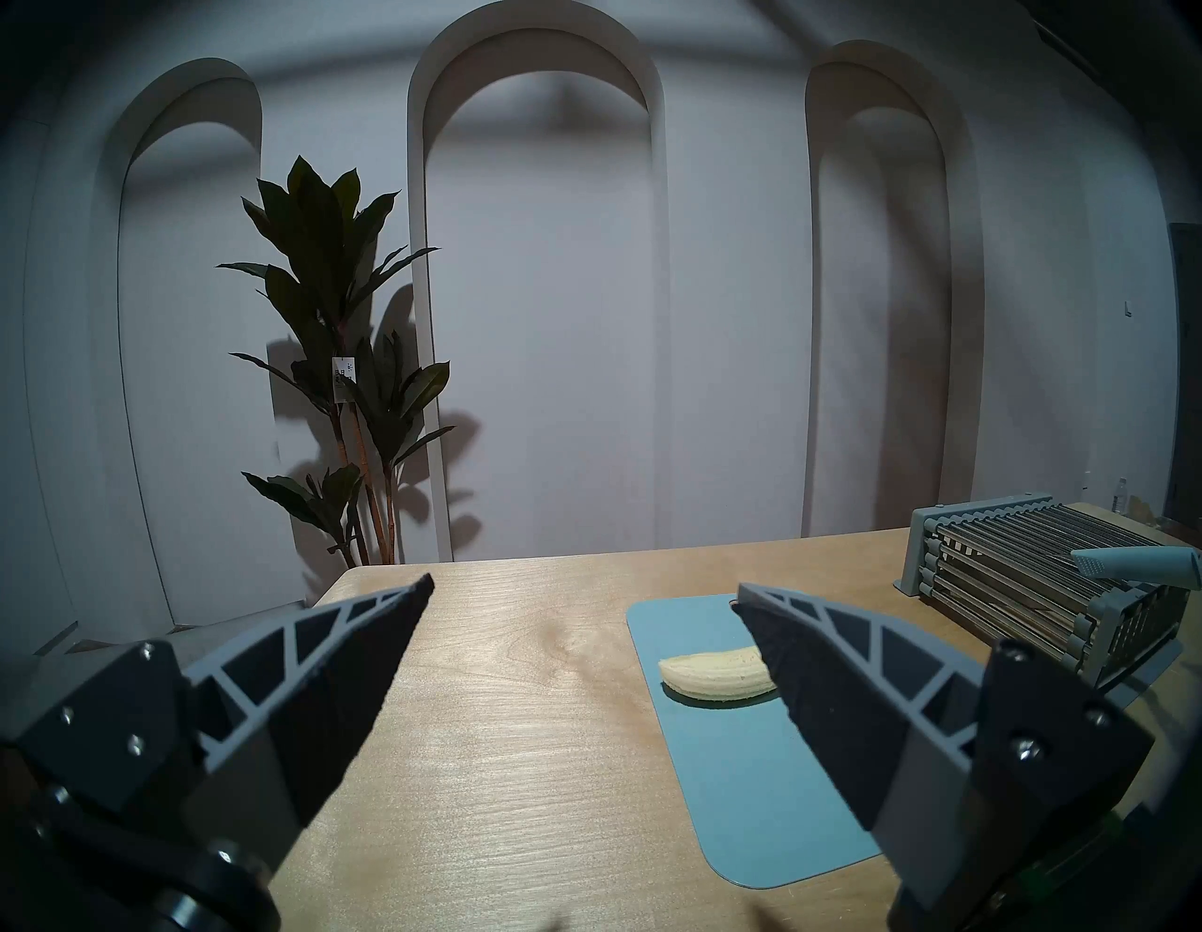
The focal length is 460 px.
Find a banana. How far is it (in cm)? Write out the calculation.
Pixel: (724, 674)
Edges: (713, 652), (719, 701)
Size in the image = sqrt((719 - 713)^2 + (701 - 652)^2) = 49 px
True size ≈ 3.3 cm
Depth = focal length * true size / size in the image = 460 * 3.3 / 49 = 31.0 cm
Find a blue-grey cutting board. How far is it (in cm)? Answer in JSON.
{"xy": [774, 823], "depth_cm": 21.6}
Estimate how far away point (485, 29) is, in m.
1.30
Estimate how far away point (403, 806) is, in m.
0.23
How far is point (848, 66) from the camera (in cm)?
148.6
